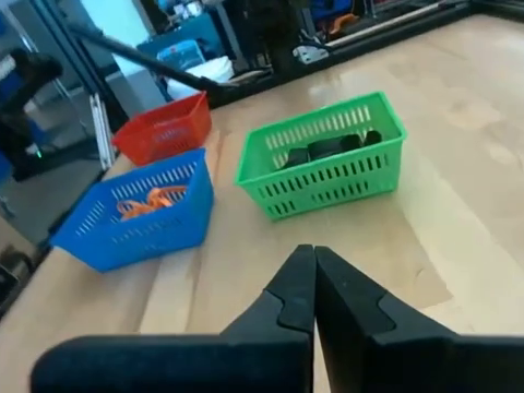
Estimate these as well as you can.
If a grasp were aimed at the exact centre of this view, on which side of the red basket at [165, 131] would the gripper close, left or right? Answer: Right
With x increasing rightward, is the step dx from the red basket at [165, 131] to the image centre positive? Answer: Yes
